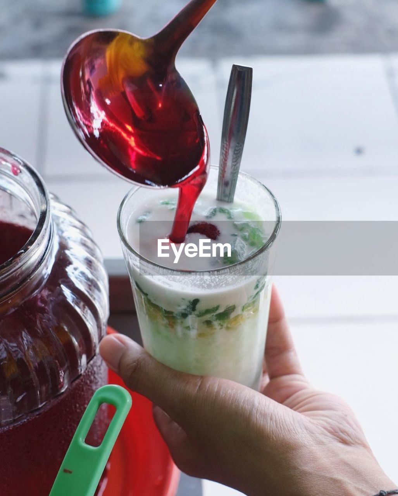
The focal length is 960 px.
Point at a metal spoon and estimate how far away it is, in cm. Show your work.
Pixel: (233, 130)
Edges: (224, 201), (242, 66)
Size in pixels = sqrt((242 - 224)^2 + (201 - 66)^2) = 136 px
Physical size: about 6.2 cm
Depth = focal length * physical size / size in pixels = 960 * 6.2 / 136 = 43.8 cm
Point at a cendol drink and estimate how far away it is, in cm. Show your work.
Pixel: (203, 286)
Edges: (212, 167), (217, 376)
Size in pixels = sqrt((217 - 212)^2 + (376 - 167)^2) = 209 px
Physical size: about 10.2 cm
Depth = focal length * physical size / size in pixels = 960 * 10.2 / 209 = 46.9 cm
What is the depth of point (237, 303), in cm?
46.2
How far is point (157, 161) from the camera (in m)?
0.450
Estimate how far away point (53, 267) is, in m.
0.475
